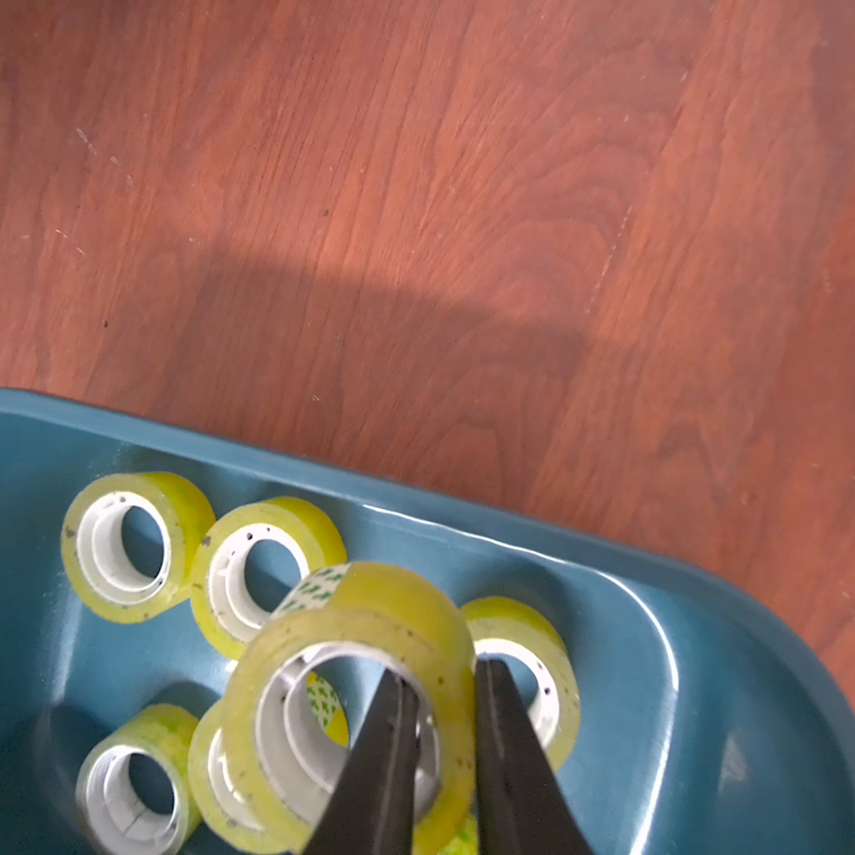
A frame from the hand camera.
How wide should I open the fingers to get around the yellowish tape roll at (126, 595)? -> 48 mm
